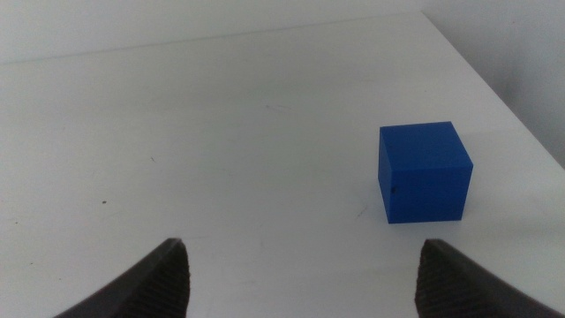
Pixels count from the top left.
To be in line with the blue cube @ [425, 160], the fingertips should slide 86 millimetres right.
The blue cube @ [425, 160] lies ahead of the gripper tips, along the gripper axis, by 145 millimetres.
